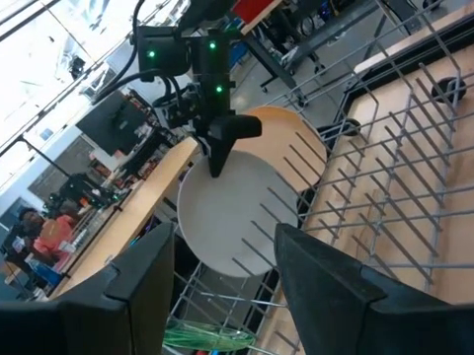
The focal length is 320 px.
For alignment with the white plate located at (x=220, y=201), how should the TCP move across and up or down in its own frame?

right 2.6 centimetres, then down 14.5 centimetres

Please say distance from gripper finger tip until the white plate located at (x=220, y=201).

approx. 38.9 centimetres

